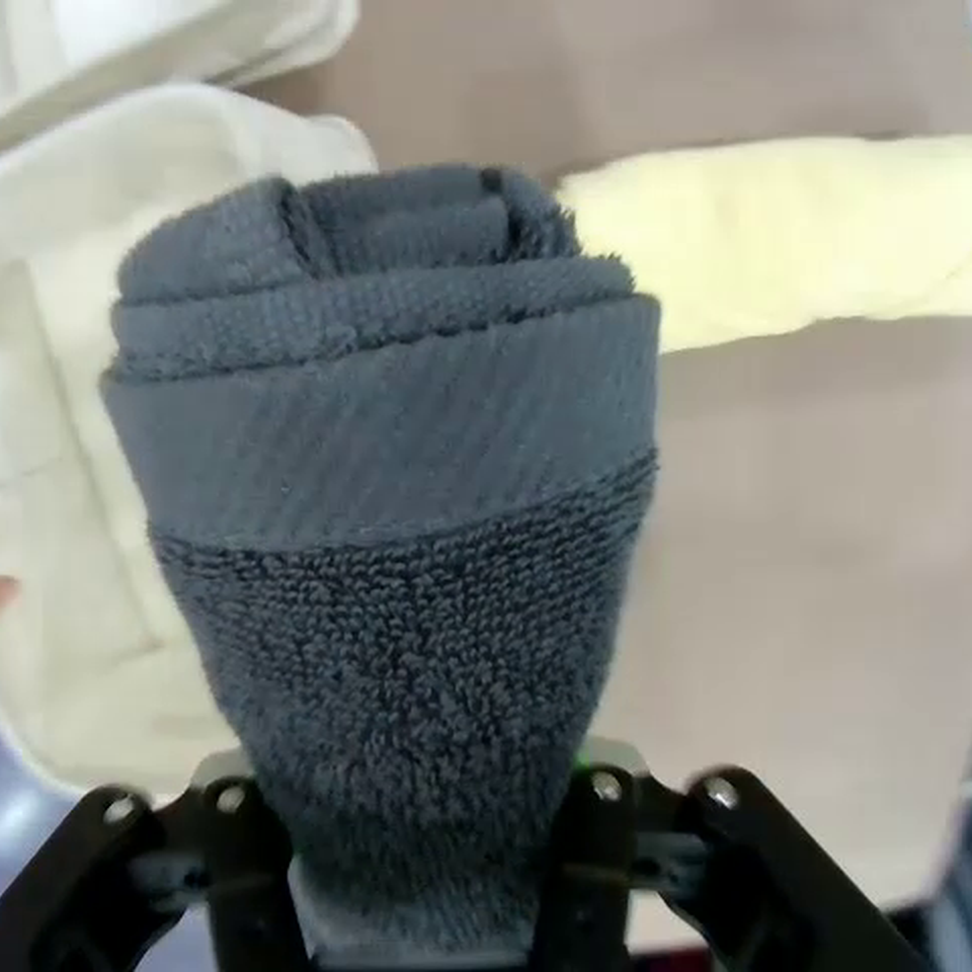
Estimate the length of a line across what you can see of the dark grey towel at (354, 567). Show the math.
Real size ≈ 5.6 cm
Opposite edges: (163, 567), (628, 567)
Size in pixels = 628 - 163 = 465 px
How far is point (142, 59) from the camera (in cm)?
23.1
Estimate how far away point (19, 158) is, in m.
0.215
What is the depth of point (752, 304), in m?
0.250
